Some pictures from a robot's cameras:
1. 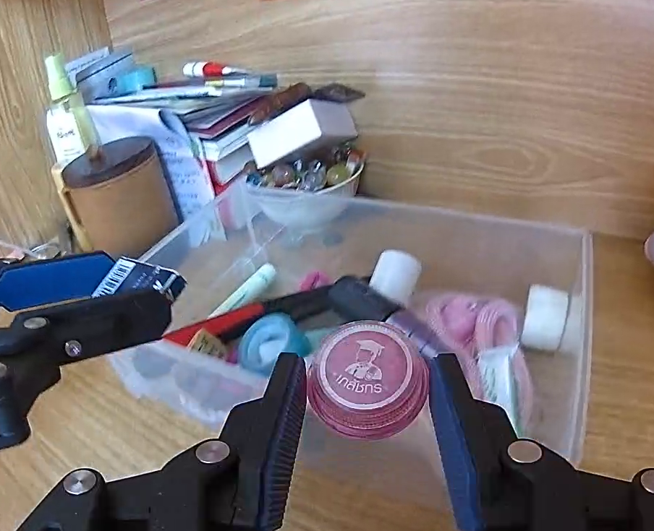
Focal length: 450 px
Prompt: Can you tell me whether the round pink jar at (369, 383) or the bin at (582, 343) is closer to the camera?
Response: round pink jar

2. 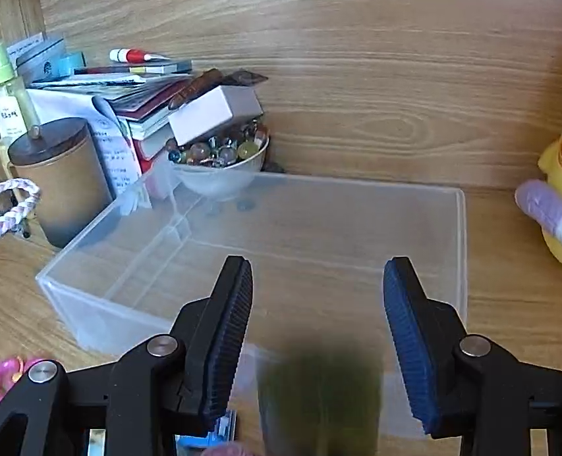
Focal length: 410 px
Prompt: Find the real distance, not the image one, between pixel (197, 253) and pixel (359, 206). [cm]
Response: 15.2

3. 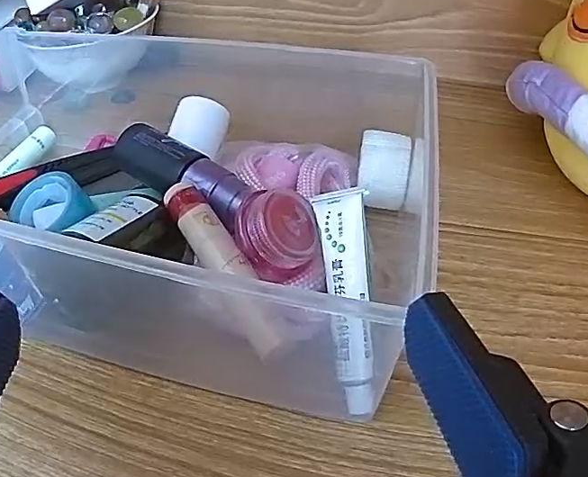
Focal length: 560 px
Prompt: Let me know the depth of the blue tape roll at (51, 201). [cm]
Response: 24.3

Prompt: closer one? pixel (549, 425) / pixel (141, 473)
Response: pixel (549, 425)

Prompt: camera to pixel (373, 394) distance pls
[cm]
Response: 18.7

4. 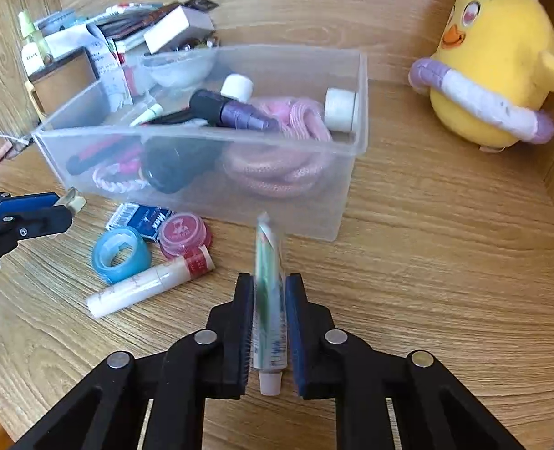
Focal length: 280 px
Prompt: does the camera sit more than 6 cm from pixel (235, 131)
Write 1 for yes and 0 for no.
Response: 1

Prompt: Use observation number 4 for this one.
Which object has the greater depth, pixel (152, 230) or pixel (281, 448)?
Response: pixel (152, 230)

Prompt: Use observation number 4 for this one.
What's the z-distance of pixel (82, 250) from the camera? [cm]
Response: 17.8

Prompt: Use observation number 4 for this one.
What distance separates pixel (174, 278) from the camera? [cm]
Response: 14.9

